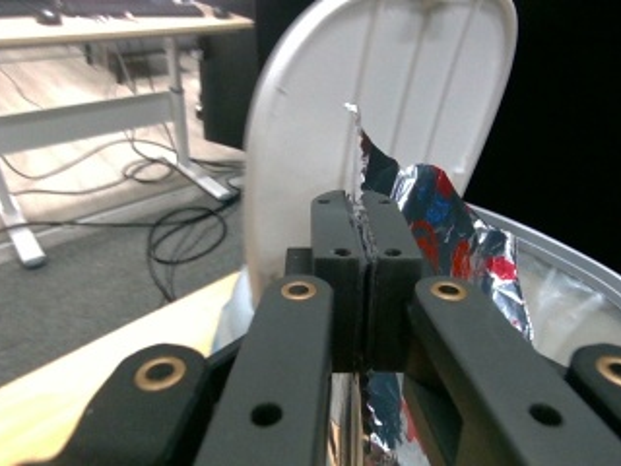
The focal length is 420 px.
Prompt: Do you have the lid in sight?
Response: yes

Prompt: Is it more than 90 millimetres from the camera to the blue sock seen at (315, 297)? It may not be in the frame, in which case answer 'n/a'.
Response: n/a

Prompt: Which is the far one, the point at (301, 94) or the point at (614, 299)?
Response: the point at (614, 299)

